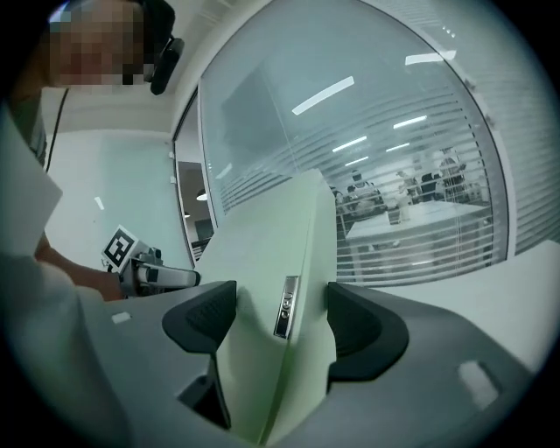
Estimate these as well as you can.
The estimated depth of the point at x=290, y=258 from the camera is 9.5 centimetres.
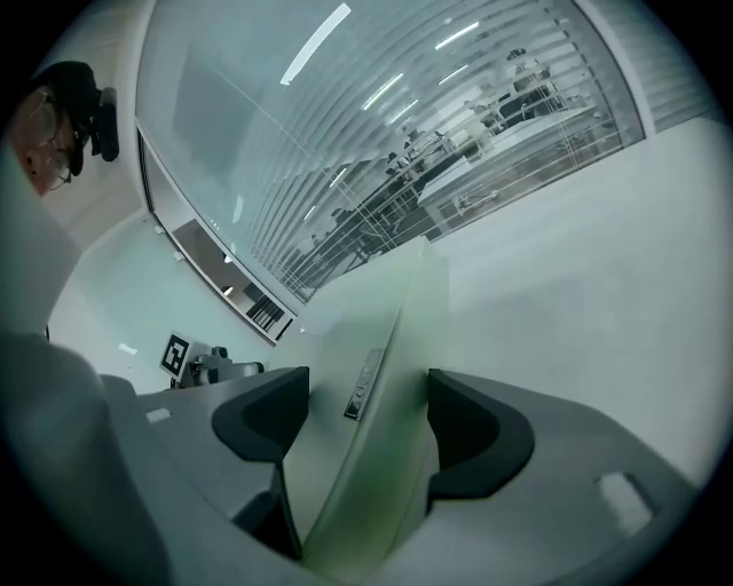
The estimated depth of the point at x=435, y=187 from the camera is 25.7 centimetres.
